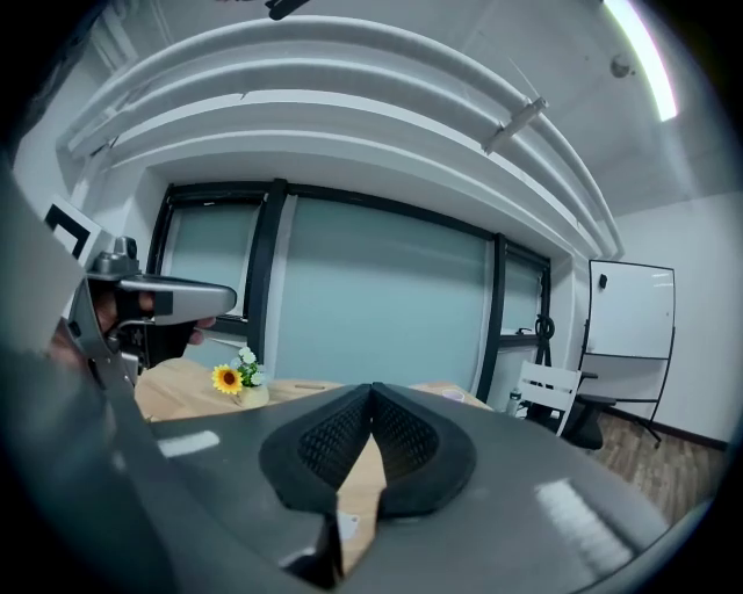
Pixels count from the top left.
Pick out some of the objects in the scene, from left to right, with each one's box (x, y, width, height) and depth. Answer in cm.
yellow sunflower: [212, 364, 31, 30]; 39.8 cm
cream flower pot: [237, 385, 32, 23]; 42.0 cm
clear plastic bottle: [506, 387, 15, 29]; 75.5 cm

